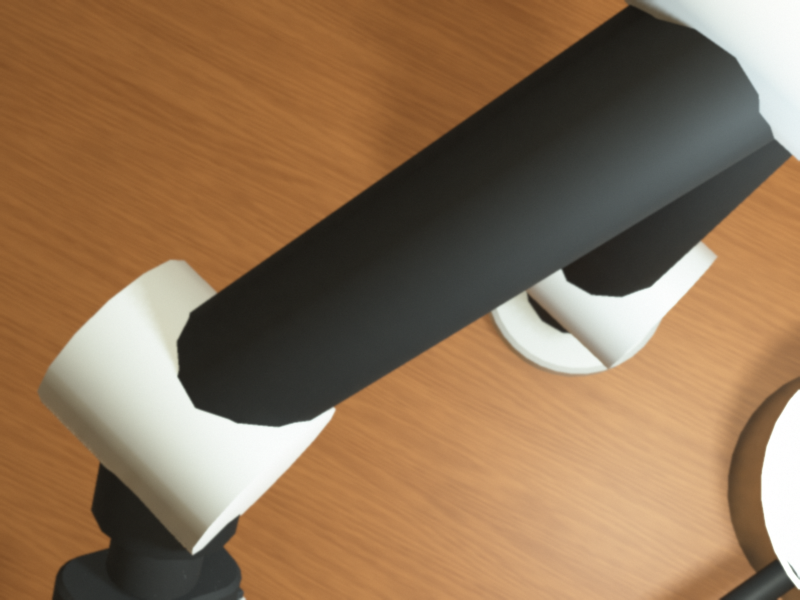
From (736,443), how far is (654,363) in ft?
0.28

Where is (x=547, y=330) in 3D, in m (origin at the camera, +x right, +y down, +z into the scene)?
(0.108, 0.022, 1.022)

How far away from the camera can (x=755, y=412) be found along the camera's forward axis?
1037 mm

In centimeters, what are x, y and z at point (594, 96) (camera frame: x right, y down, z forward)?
(7.7, -8.0, 54.8)

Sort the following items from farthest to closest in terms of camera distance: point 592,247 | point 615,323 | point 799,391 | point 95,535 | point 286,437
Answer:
point 95,535, point 799,391, point 615,323, point 286,437, point 592,247

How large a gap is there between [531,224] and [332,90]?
0.54 metres

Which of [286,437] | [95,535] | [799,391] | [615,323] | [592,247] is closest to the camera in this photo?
[592,247]

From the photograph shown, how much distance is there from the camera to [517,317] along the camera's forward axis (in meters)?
1.02

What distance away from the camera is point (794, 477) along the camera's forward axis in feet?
3.40

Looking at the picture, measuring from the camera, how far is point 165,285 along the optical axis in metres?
0.69

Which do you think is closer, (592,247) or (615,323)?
(592,247)

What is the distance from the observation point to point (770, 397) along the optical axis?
1031 mm

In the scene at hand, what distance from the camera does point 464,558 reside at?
3.388 feet

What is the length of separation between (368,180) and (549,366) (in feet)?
0.66

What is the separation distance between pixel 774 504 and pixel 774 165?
470 millimetres

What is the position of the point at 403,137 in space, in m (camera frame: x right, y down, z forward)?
(0.003, -0.126, 1.079)

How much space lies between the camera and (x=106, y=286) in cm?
106.4

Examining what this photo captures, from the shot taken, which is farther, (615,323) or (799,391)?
(799,391)

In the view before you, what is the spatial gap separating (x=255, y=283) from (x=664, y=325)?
490mm

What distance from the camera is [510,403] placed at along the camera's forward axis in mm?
1049

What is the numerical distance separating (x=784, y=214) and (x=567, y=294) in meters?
0.28

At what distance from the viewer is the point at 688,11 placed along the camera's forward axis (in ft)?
1.71

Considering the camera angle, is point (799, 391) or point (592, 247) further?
point (799, 391)
